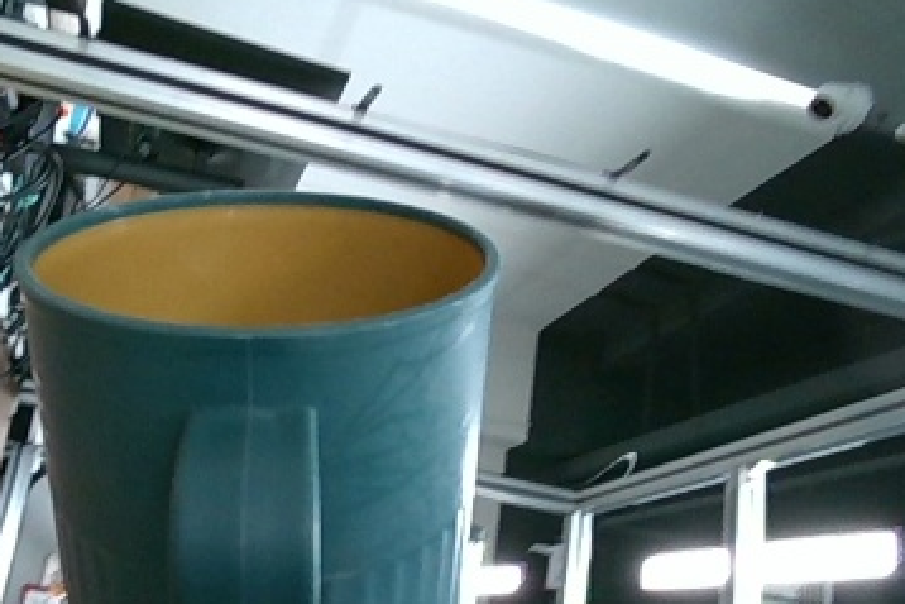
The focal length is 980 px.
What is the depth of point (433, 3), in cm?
316.9
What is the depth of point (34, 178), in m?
1.319
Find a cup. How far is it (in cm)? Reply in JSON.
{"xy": [256, 362], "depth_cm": 12.7}
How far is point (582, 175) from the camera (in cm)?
81.0
